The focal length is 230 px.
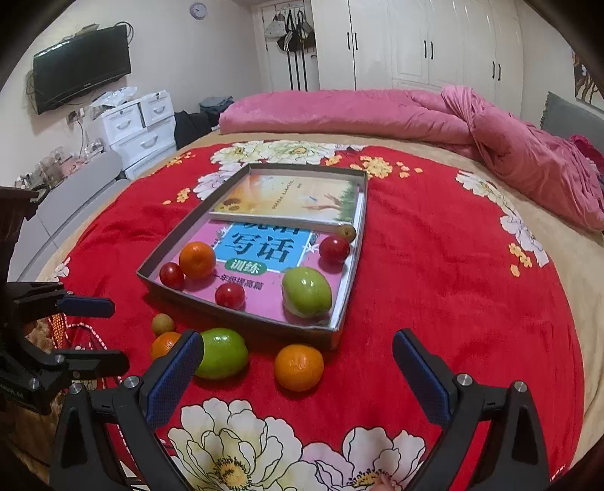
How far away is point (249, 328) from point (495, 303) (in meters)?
0.26

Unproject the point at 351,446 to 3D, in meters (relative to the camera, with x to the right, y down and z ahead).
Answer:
(0.035, 0.125, 0.120)

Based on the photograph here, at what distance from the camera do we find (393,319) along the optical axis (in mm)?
192

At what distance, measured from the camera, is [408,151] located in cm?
52.1

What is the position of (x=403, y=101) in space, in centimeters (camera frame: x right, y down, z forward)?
(49.7, -78.1, 82.6)

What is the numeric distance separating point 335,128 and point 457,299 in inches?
25.25

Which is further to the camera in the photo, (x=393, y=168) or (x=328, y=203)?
(x=393, y=168)

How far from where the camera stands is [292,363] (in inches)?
6.23

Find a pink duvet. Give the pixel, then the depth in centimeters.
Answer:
[378,113], 58.8 centimeters

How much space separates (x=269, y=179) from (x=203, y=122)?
153.1cm

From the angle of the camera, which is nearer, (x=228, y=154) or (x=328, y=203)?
(x=328, y=203)

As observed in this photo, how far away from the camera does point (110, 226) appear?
1.124 feet

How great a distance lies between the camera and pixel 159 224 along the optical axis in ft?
1.13

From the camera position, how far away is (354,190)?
348 mm

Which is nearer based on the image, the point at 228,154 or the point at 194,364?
the point at 194,364

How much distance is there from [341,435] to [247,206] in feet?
1.00

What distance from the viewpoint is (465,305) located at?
0.19 m

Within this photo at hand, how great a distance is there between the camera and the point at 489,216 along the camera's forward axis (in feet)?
0.89
